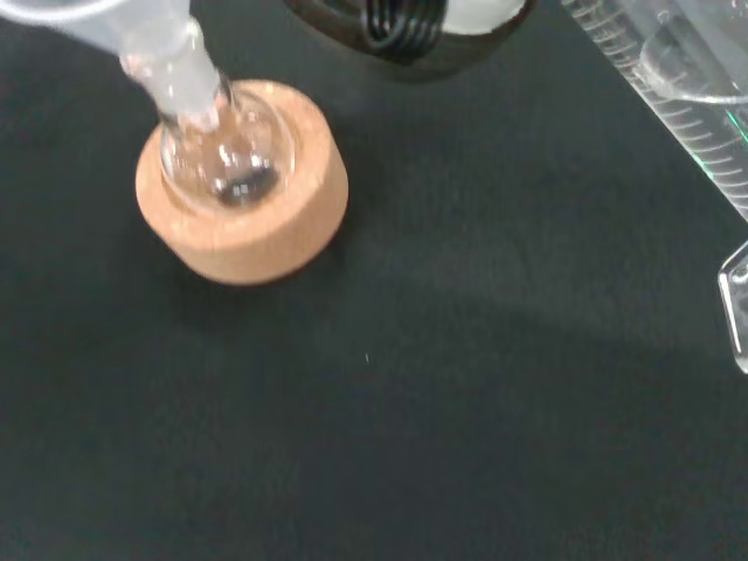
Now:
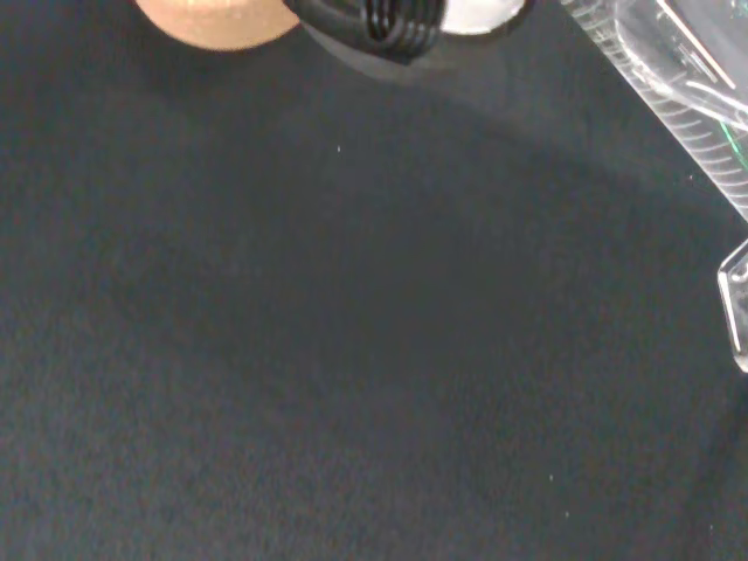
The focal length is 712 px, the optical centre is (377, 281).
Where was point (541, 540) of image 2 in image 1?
out of view
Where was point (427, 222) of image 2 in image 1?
[464, 425]
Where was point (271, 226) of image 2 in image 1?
[306, 447]
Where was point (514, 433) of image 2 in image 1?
out of view
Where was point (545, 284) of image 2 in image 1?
[603, 480]
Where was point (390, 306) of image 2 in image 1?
[436, 523]
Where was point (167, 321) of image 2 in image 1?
out of view
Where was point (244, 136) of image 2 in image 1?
[277, 361]
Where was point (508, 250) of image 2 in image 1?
[556, 446]
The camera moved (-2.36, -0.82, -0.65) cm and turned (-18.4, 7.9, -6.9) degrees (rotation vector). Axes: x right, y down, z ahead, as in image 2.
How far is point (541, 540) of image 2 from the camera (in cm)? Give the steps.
In image 1: out of view, so can't triangulate
Estimated depth ≈ 23.7 cm
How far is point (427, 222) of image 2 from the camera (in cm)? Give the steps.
In image 1: (464, 425)
Lens distortion: small
Corrected for the turn = (464, 425) rotated by (18.4, -7.9, 6.9) degrees = (360, 197)
Disparity in x = 360 - 427 = -67 px
Pixels from centre = 360 - 377 = -17 px
Depth = (focal length · move right - pixels from centre · move ahead) / disparity = (712 · (-2.36) - (-17) · (-0.65)) / (-67) = (-1680.32 - 11.05) / (-67) = -1691.37 / (-67) = 25.2 cm
